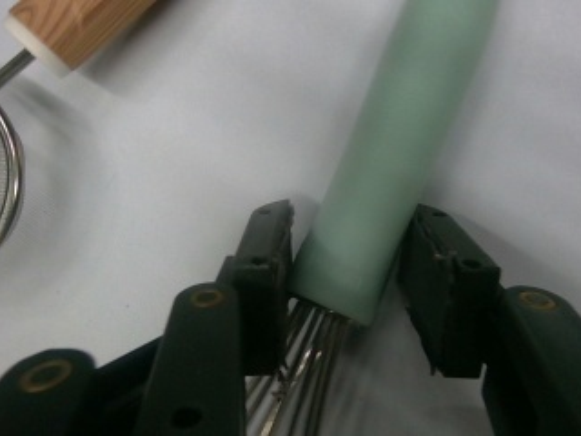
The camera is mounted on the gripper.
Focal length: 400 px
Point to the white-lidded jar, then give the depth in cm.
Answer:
Can't see any white-lidded jar
Where along the depth axis is the pale green handle located at (396, 144), counting from the camera?
Answer:
9.6 cm
Estimate the real-world distance between the spot at pixel (469, 186) and the spot at pixel (440, 26).
Answer:
4.4 cm
